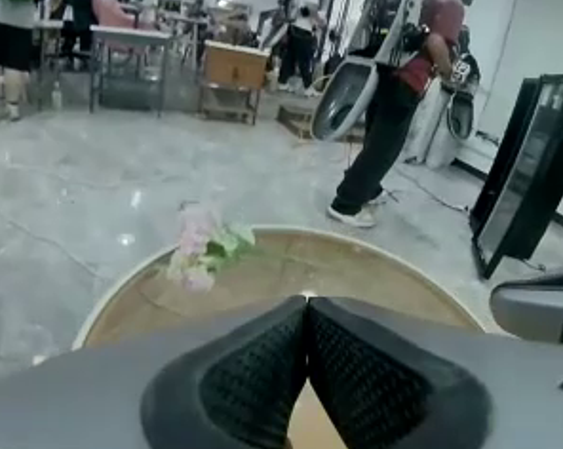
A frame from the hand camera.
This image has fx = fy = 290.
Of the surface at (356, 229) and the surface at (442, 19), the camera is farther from the surface at (356, 229).
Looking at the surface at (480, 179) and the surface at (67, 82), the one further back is the surface at (480, 179).
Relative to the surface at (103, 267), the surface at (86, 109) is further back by 1.29 m.
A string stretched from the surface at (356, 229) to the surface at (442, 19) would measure 1.12 m.
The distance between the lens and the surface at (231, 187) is 1.63 m.
